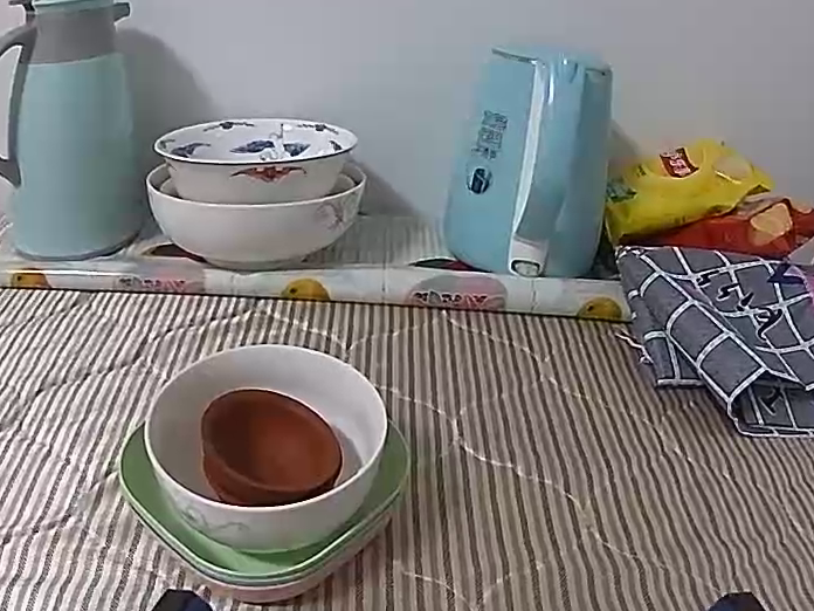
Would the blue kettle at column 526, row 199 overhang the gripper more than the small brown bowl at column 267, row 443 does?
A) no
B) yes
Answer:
B) yes
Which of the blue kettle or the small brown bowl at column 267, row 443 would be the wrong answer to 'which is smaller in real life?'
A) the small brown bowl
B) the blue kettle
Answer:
B) the blue kettle
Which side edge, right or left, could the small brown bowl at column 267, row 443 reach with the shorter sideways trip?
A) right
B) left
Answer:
B) left
